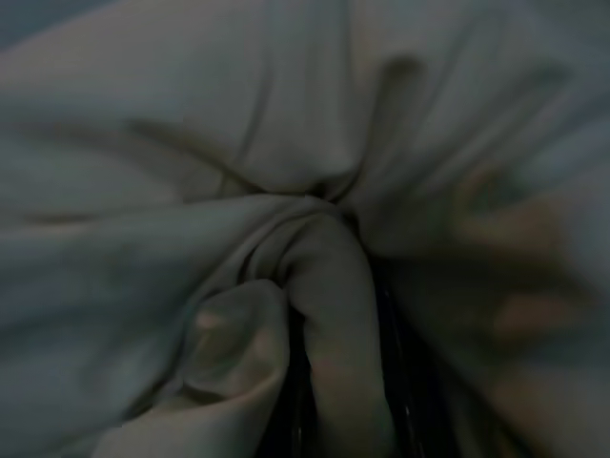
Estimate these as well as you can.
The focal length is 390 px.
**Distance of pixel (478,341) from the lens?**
0.065 metres

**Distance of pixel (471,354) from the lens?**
0.064 metres

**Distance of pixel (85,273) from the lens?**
0.074 metres

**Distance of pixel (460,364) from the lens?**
0.065 metres

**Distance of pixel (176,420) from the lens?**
0.067 metres

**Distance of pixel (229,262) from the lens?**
0.081 metres

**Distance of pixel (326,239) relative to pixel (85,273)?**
0.047 metres

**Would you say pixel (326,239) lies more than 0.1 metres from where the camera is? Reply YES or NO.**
NO

